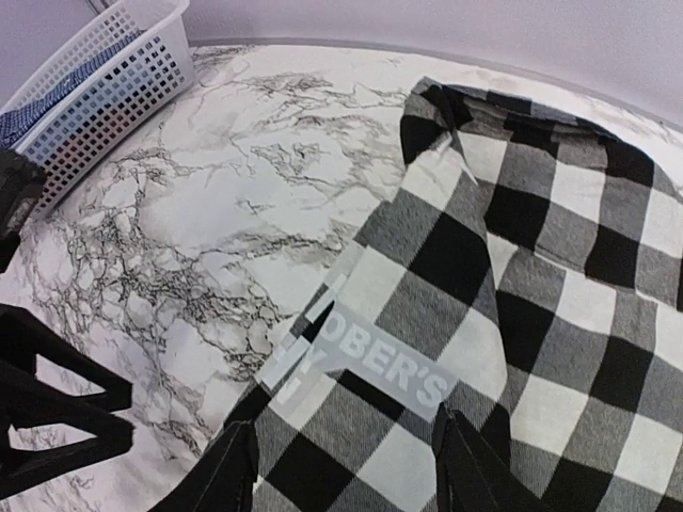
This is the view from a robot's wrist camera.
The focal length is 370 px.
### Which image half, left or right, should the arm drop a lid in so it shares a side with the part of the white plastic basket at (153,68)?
left

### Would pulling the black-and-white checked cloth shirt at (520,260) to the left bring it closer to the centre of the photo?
yes

